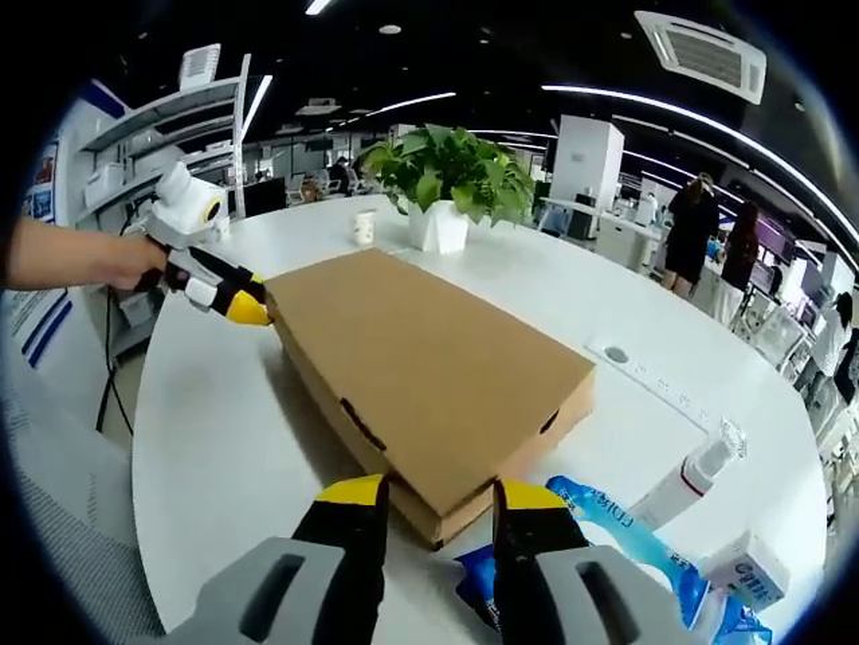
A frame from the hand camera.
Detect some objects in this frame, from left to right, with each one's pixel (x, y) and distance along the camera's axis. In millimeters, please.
1. white paper cup: [222, 225]; 774 mm
2. white paper cup: [364, 221]; 630 mm
3. green potted plant: [440, 178]; 496 mm

